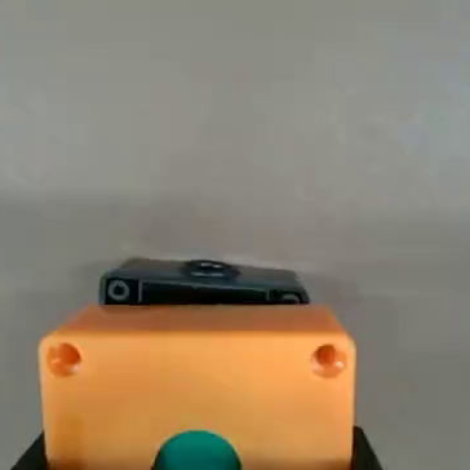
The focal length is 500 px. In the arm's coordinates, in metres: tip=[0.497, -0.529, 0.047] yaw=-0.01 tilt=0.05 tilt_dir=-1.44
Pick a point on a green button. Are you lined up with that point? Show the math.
Green button: at (198, 464)
Going straight down, the gripper lands at: (208, 438)
Error right in the image ≈ 0.000 m
Error up in the image ≈ 0.008 m, after correcting for the viewing angle (in raw pixels, the point is below the landing spot)
Image right, in the arm's axes = (cos(yaw), sin(yaw)) = (cos(-0.01), sin(-0.01)) = (1.000, -0.010)
Image up, in the arm's axes = (-sin(yaw), cos(yaw)) = (0.010, 1.000)
Move = error right * image right + error up * image up = 0.000 * (1.000, -0.010) + 0.008 * (0.010, 1.000) = (0.000, 0.008) m
Goal = tip + move = (0.497, -0.529) + (0.000, 0.008) = (0.497, -0.521) m
Length of the move = sqrt(0.000^2 + 0.008^2) = 0.008 m
Lined up (within 0.02 m)? 0.008 < 0.02, so yes
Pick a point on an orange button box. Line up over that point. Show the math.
Orange button box: at (198, 398)
Going straight down, the gripper lands at: (208, 438)
Error right in the image ≈ 0.000 m
Error up in the image ≈ 0.026 m
Image right, in the arm's axes = (cos(yaw), sin(yaw)) = (cos(-0.01), sin(-0.01)) = (1.000, -0.010)
Image up, in the arm's axes = (-sin(yaw), cos(yaw)) = (0.010, 1.000)
Move = error right * image right + error up * image up = 0.000 * (1.000, -0.010) + 0.026 * (0.010, 1.000) = (0.000, 0.026) m
Goal = tip + move = (0.497, -0.529) + (0.000, 0.026) = (0.497, -0.503) m
Length of the move = sqrt(0.000^2 + 0.026^2) = 0.026 m
Lined up before moving (within 0.02 m)? 0.026 >= 0.02, so no
